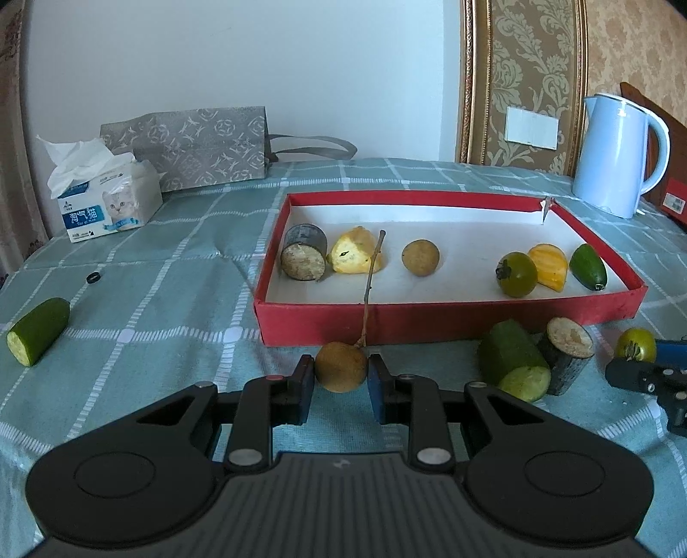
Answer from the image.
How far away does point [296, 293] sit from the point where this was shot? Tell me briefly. Approximately 23.4 centimetres.
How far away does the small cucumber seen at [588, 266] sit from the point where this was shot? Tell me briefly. Roughly 22.9 centimetres.
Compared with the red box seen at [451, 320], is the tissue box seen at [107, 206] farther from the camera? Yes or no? Yes
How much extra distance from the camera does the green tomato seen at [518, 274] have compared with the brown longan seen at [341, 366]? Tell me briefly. Just about 7.3 centimetres.
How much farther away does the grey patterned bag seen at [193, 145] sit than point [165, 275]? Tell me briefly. 16.7 centimetres more distance.
